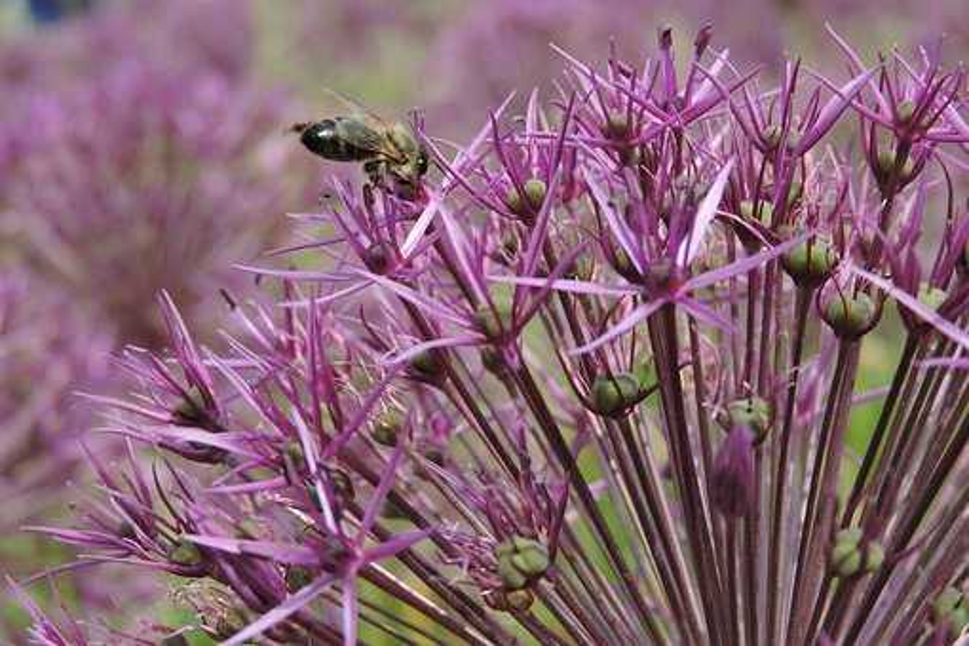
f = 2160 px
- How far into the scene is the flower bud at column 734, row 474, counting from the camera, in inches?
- Approx. 7.2 in
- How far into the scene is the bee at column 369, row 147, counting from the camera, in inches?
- Approx. 8.6 in
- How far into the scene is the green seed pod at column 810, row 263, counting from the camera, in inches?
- Approx. 7.7 in
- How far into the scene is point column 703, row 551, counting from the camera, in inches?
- Approx. 7.7 in
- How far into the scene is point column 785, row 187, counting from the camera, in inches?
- Approx. 7.8 in
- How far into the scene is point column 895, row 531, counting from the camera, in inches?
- Approx. 7.8 in
